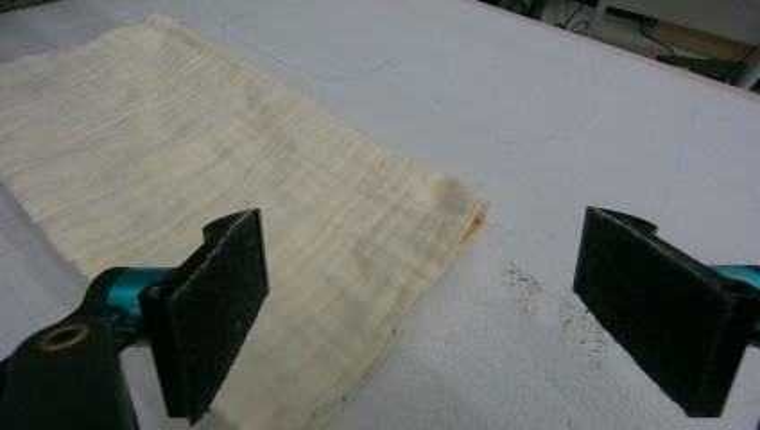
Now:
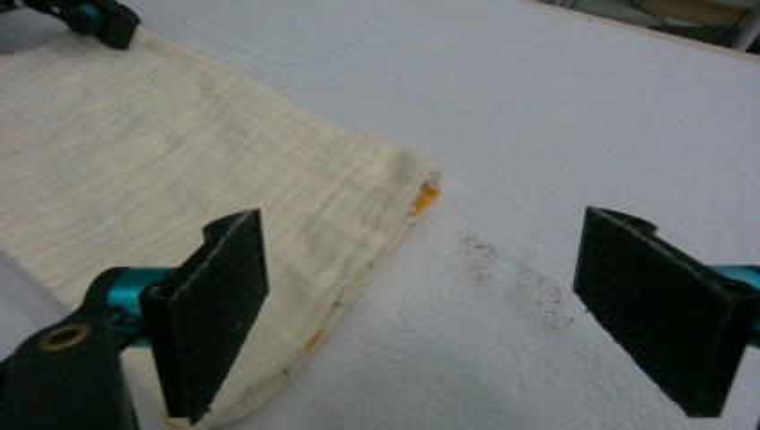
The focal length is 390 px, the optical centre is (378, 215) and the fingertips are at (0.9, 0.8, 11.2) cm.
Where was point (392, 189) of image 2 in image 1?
[445, 219]
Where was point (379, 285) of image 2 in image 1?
[427, 313]
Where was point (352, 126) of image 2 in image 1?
[397, 148]
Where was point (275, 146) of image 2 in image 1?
[323, 163]
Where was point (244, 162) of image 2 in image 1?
[293, 178]
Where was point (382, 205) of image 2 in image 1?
[435, 234]
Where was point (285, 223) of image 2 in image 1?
[337, 244]
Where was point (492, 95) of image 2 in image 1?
[529, 125]
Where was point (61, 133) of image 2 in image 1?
[111, 135]
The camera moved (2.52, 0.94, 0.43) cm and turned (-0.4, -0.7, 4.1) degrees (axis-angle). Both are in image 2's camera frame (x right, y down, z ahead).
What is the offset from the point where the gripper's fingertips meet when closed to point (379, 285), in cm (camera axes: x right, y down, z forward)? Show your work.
Same point in image 1: (427, 313)
Lens distortion: small
Corrected for the turn = (427, 313) rotated by (0.4, 0.7, -4.1) degrees = (439, 306)
Parallax in x = 439 - 379 = 60 px
Pixels from centre = 439 - 378 = 61 px
Depth = (focal length · move right - pixels from centre · move ahead) / parallax = (390 · 2.52 - 61 · 0.43) / 60 = (982.8 - 26.23) / 60 = 956.57 / 60 = 15.9 cm
Right of the camera = (x - centre x) · depth / focal length = (379 - 378) · 15.9 / 390 = 0.0 cm
Down from the camera = (y - centre y) · depth / focal length = (285 - 215) · 15.9 / 390 = 2.9 cm
From the fingertips = (right, down, depth) - fingertips = (0.0, 2.9, 15.9) - (0.9, 0.8, 11.2) = (-0.9, 2.1, 4.7) cm
Between the fingers? no
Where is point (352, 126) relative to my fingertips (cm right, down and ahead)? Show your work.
Same point in image 1: (397, 148)
Lens distortion: small
Corrected for the turn = (397, 148) rotated by (0.4, 0.7, -4.1) degrees = (397, 144)
Parallax in x = 397 - 352 = 45 px
Pixels from centre = 397 - 378 = 19 px
Depth = (focal length · move right - pixels from centre · move ahead) / parallax = (390 · 2.52 - 19 · 0.43) / 45 = (982.8 - 8.17) / 45 = 974.63 / 45 = 21.7 cm
Right of the camera = (x - centre x) · depth / focal length = (352 - 378) · 21.7 / 390 = -1.4 cm
Down from the camera = (y - centre y) · depth / focal length = (126 - 215) · 21.7 / 390 = -5.0 cm
From the fingertips = (right, down, depth) - fingertips = (-1.4, -5.0, 21.7) - (0.9, 0.8, 11.2) = (-2.3, -5.8, 10.5) cm
Between the fingers? no
